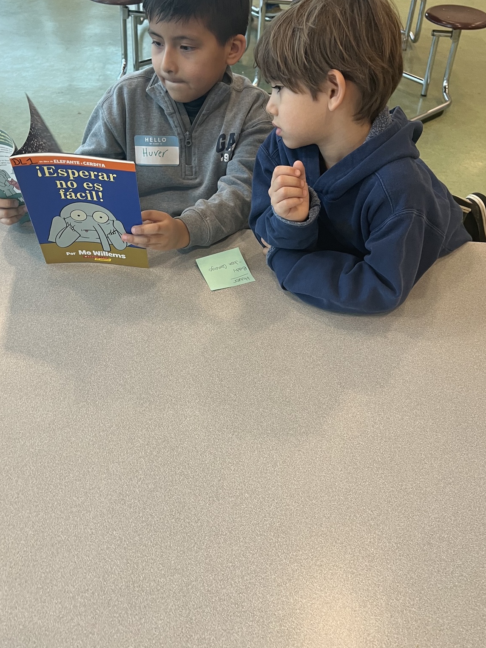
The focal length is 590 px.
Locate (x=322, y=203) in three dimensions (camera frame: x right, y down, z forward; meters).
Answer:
(0.14, -0.21, 1.04)

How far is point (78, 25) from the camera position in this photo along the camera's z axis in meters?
4.04

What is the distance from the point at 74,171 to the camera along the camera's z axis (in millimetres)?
894

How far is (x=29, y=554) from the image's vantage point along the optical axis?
67 centimetres

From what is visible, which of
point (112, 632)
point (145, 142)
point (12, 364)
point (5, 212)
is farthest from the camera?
point (145, 142)

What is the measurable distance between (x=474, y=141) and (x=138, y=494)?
2860 mm

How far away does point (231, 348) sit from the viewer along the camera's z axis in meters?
0.91

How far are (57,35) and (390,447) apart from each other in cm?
400

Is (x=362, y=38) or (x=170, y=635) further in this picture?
(x=362, y=38)

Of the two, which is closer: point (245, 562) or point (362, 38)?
point (245, 562)

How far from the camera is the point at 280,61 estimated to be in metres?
0.92

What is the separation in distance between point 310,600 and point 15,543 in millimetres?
330

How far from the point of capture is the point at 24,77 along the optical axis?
132 inches

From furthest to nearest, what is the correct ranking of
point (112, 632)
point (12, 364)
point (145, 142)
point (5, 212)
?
1. point (145, 142)
2. point (5, 212)
3. point (12, 364)
4. point (112, 632)

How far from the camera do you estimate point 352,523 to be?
0.71 meters

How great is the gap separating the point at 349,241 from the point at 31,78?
9.74ft

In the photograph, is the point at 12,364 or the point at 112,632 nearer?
the point at 112,632

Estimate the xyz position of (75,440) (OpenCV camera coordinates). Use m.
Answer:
(-0.22, 0.15, 0.78)

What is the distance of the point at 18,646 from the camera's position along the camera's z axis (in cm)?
60

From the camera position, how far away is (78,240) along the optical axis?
3.32 ft

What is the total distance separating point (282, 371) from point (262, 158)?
0.45 meters

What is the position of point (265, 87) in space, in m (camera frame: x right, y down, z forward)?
(0.14, -1.46, 3.57)

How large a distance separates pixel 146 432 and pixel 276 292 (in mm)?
353
